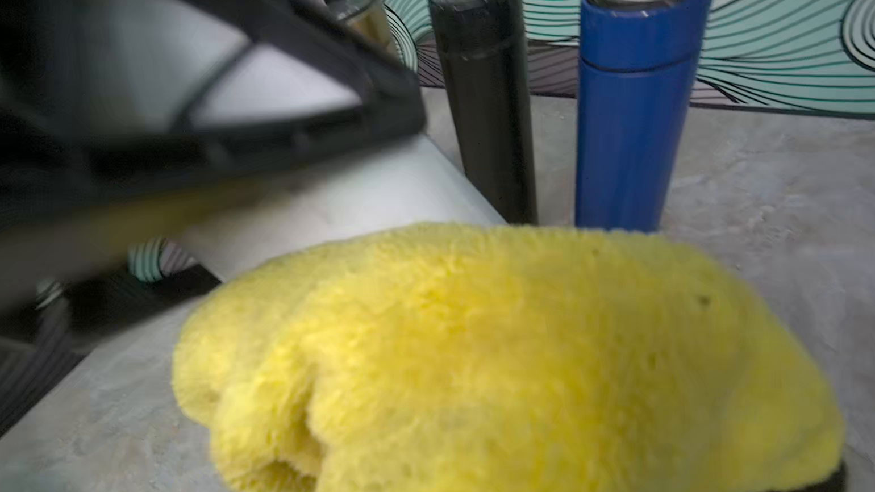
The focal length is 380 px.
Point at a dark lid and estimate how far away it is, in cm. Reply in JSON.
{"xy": [476, 8], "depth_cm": 24.1}
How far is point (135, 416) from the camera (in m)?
0.394
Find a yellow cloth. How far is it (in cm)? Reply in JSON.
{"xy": [461, 396], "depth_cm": 5.0}
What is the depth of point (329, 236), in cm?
7.3
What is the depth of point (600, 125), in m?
0.236
